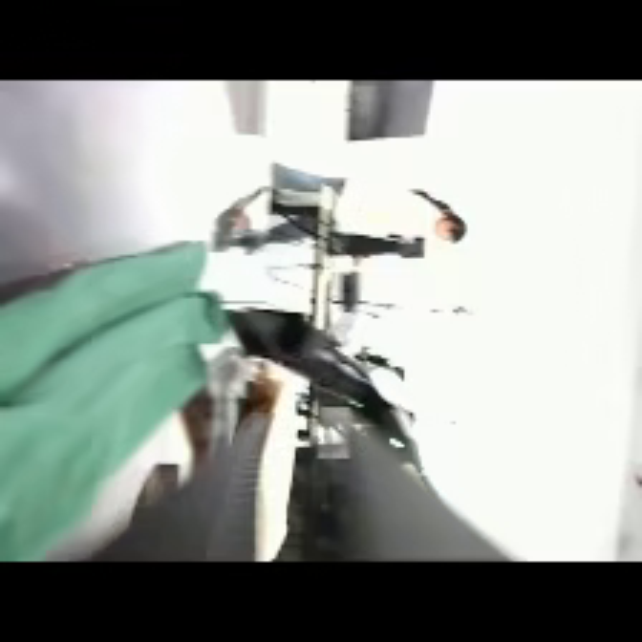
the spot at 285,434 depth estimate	108.4 cm
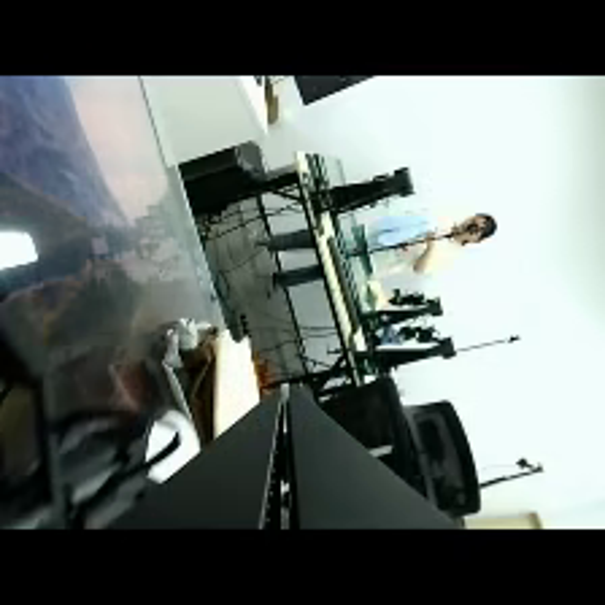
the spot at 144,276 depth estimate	97.1 cm
